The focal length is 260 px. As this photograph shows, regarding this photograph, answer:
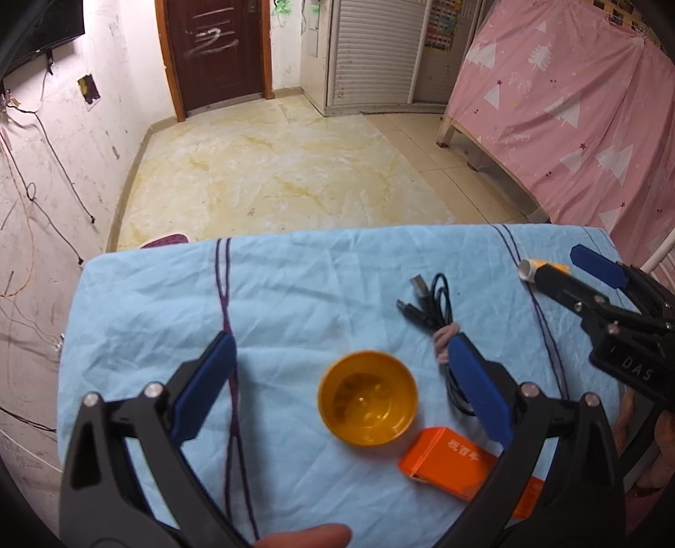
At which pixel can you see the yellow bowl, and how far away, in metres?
(368, 398), 0.112 metres

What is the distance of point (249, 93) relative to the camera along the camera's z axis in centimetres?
186.1

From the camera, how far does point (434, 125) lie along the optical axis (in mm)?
1853

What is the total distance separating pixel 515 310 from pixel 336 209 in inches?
44.47

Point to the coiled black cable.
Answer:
[439,304]

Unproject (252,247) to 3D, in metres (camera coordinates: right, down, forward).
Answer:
(-0.054, -0.012, 0.152)

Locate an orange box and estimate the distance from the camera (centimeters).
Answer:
[447, 462], 7.7 centimeters

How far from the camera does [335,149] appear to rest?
59.41 inches

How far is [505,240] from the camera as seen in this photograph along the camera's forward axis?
0.17 m

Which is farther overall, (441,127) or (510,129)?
(441,127)

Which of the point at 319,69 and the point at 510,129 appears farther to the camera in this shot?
the point at 319,69

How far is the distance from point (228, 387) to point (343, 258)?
9.6 cm

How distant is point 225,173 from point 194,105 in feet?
3.79

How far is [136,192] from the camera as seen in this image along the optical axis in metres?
1.23

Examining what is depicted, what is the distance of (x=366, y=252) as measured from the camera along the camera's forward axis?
156 millimetres

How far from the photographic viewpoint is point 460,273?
0.15 metres

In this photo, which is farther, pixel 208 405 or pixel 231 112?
pixel 231 112

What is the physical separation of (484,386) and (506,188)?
1.76 metres

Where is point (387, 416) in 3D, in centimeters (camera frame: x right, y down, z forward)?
(2.1, 7.0, 10.6)

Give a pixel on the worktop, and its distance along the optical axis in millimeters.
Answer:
(148, 312), 119 millimeters

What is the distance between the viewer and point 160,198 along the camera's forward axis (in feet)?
3.95
